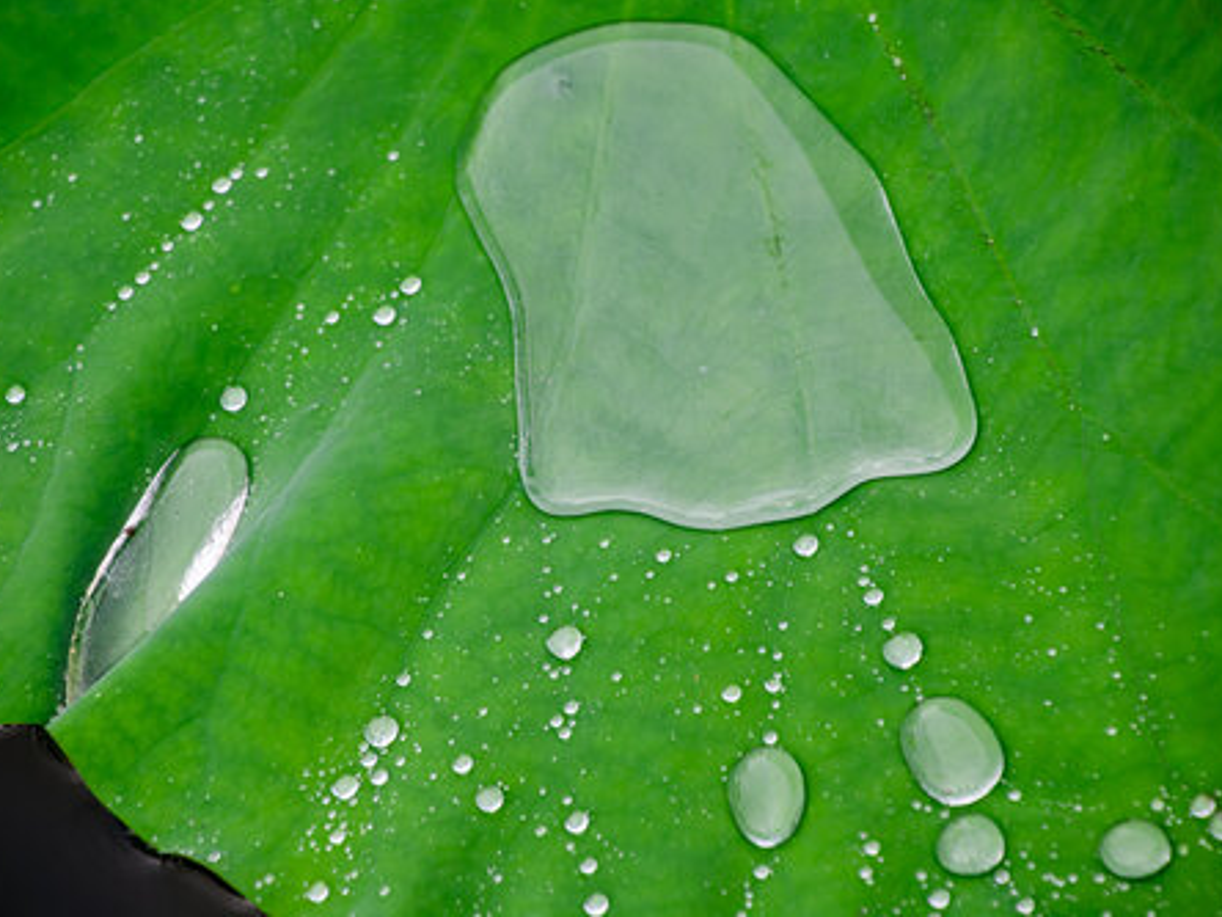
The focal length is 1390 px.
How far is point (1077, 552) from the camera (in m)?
0.141
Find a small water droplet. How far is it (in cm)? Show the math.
Position in the image: (766, 797)
Endpoints: (766, 747), (766, 846)
Span in pixels = 846 - 747 = 99 px
True span: about 1.0 cm
Depth = focal length * true span / span in pixels = 1390 * 1.0 / 99 = 14.0 cm
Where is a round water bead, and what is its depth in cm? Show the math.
Position in the image: (950, 750)
Endpoints: (920, 703), (981, 797)
Span in pixels = sqrt((981 - 920)^2 + (797 - 703)^2) = 112 px
True span: about 1.1 cm
Depth = focal length * true span / span in pixels = 1390 * 1.1 / 112 = 13.7 cm
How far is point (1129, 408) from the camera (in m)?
0.142
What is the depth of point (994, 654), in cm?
14.1
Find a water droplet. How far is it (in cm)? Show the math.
Position in the image: (700, 285)
Endpoints: (535, 53), (849, 488)
Span in pixels = sqrt((849 - 535)^2 + (488 - 53)^2) = 536 px
True span: about 5.7 cm
Depth = focal length * true span / span in pixels = 1390 * 5.7 / 536 = 14.8 cm
